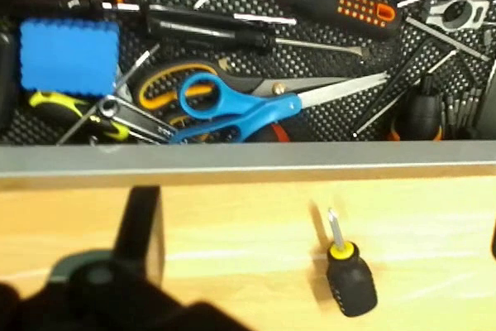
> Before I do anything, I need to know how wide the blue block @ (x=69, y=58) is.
Approx. 7.0 centimeters.
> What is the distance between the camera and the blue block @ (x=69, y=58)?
Approx. 44.1 centimeters.
